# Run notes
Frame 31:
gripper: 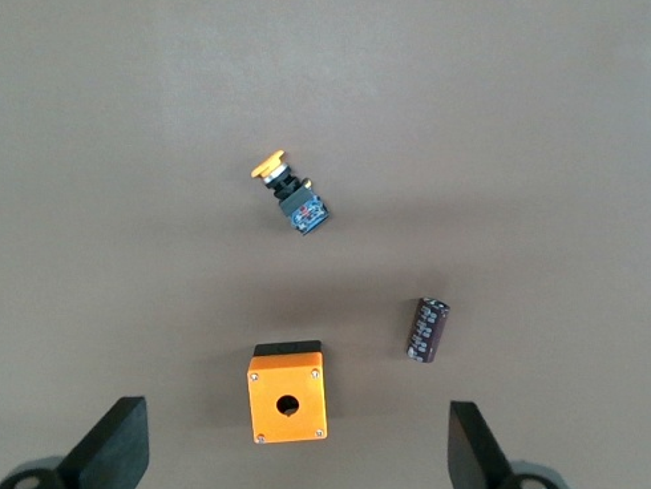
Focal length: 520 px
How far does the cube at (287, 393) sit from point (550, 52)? 421 mm
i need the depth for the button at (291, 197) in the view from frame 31 492 mm
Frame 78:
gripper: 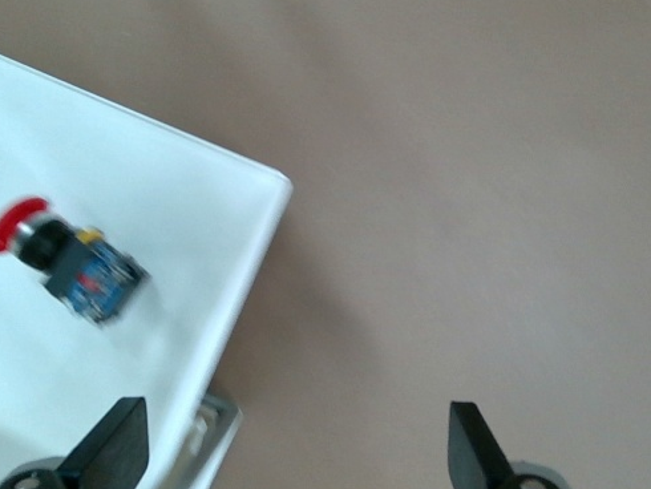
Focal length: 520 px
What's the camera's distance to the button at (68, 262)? 278 mm
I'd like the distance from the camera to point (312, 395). 447 mm
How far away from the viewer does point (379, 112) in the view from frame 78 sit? 433 mm
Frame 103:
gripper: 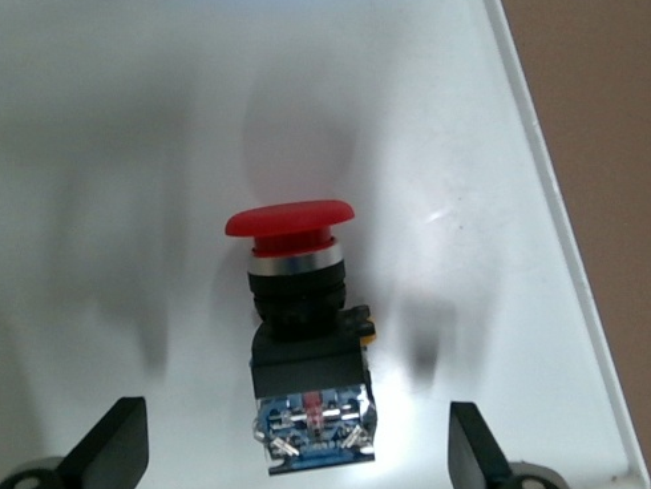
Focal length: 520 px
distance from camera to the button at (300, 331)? 152 mm
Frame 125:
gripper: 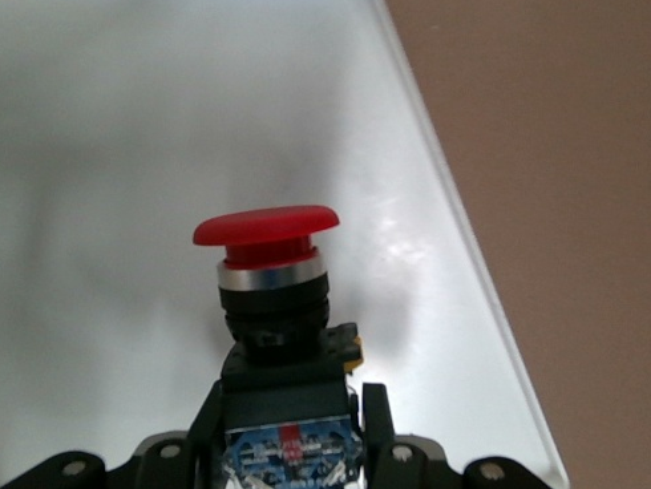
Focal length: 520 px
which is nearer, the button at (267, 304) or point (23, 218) the button at (267, 304)
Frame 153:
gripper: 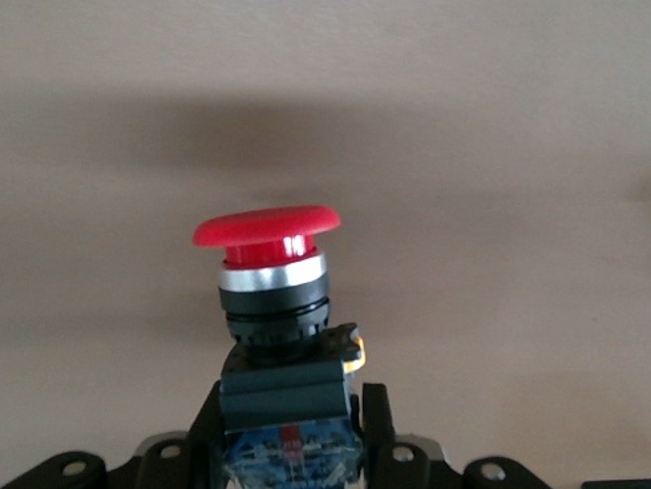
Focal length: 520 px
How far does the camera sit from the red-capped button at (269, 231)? 133 mm
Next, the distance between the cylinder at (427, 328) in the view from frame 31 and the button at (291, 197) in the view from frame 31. 193 mm
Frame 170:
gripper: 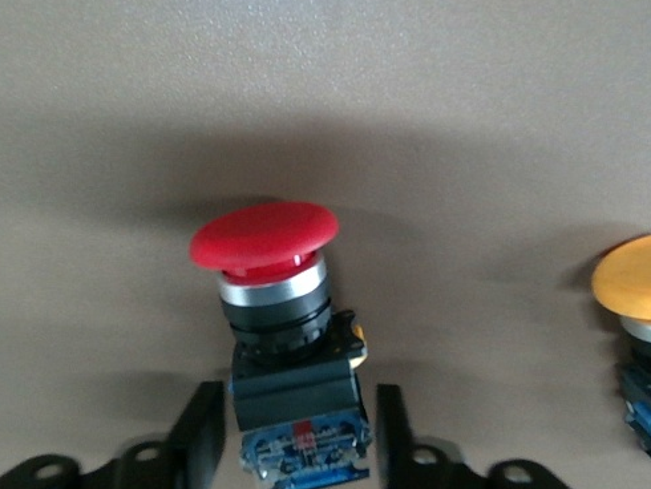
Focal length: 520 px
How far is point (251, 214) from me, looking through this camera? 143 mm
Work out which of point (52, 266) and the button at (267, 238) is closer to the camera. the button at (267, 238)
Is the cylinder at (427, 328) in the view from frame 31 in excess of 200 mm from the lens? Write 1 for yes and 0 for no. 1
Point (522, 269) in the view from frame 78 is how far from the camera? 427 mm
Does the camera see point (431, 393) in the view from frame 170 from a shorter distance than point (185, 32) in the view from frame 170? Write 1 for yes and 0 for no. 0
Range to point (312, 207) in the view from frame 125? 150 mm
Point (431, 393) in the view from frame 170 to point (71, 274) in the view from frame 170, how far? 120 mm
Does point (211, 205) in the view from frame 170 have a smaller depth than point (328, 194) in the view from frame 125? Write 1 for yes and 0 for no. 1
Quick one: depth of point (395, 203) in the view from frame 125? 195 mm
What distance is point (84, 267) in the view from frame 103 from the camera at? 184 mm
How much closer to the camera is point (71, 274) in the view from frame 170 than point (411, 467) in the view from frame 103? 30 mm
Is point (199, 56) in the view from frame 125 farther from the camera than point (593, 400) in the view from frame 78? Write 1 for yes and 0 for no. 0
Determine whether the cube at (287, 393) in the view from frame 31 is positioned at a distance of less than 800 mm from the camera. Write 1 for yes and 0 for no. 1
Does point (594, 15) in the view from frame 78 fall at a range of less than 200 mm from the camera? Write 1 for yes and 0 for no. 0
